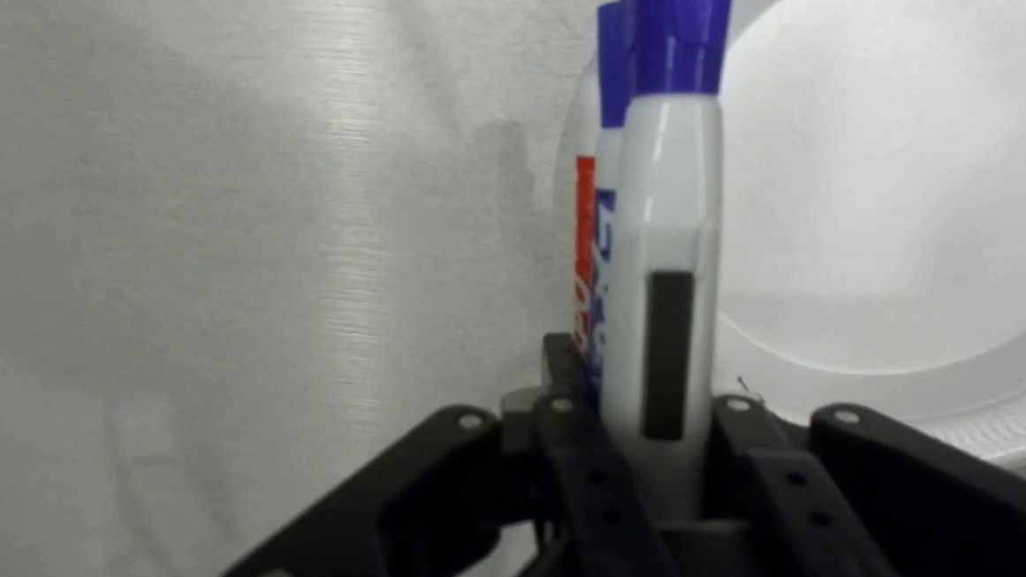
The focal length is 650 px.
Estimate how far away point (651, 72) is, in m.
0.110
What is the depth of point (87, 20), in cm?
26.5
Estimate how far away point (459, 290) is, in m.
0.280
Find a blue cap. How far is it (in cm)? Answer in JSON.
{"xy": [679, 3], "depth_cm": 10.6}
